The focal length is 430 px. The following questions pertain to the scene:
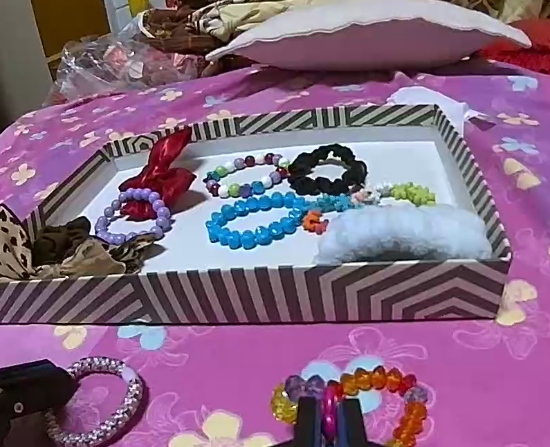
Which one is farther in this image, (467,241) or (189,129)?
(189,129)

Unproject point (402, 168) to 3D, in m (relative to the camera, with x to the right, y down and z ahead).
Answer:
(0.100, -0.046, 0.325)

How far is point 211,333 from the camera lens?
0.211 metres

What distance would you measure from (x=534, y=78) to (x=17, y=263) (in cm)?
57.4

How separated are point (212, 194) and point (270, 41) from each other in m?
0.301

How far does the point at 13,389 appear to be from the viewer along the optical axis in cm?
15.5

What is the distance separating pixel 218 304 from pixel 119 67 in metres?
0.997

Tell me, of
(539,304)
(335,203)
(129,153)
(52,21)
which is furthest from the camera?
(52,21)

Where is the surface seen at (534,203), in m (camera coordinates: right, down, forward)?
(0.166, -0.020, 0.237)

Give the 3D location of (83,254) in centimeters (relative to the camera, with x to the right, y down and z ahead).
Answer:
(-13.0, 1.7, 26.5)

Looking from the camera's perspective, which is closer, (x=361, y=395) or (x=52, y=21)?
(x=361, y=395)

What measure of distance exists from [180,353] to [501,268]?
159 mm

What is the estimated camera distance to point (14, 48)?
1.395 metres

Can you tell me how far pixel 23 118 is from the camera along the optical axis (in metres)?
0.855

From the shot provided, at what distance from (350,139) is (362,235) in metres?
0.212

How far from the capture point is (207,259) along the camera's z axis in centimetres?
26.6

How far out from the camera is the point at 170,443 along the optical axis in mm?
159

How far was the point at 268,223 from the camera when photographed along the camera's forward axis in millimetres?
289

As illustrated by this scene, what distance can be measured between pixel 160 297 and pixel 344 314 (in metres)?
0.092

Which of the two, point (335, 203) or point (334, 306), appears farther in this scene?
point (335, 203)

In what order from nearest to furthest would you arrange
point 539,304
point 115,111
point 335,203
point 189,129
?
point 539,304 → point 335,203 → point 189,129 → point 115,111

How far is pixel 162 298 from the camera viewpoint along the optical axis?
20.7 centimetres

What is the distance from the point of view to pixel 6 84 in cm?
149.4
